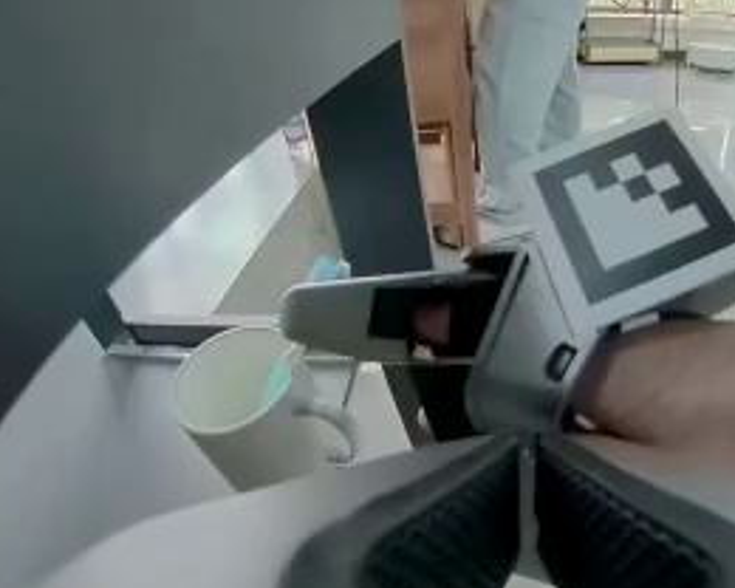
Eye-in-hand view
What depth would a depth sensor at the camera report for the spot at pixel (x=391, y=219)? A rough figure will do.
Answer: About 11 inches
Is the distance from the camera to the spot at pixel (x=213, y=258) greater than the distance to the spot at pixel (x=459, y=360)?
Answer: Yes
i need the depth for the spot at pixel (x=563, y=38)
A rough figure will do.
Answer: About 33 inches
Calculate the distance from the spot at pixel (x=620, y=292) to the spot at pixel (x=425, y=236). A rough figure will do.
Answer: About 8 inches
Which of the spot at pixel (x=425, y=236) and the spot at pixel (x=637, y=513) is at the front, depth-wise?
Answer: The spot at pixel (x=637, y=513)
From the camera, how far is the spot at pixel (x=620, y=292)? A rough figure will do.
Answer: About 4 inches
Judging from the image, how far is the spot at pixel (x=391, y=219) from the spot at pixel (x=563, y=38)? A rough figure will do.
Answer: About 35 inches
